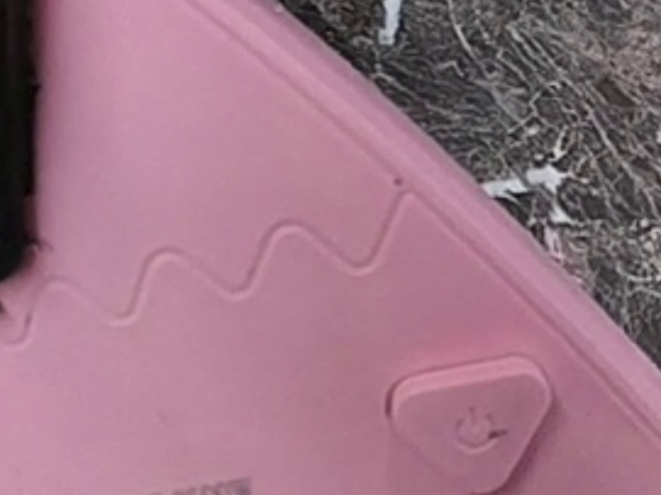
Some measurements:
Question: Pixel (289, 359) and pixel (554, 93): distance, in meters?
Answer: 0.177 m

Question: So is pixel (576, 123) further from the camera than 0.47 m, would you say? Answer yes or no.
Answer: no

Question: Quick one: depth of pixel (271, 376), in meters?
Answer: 0.080 m

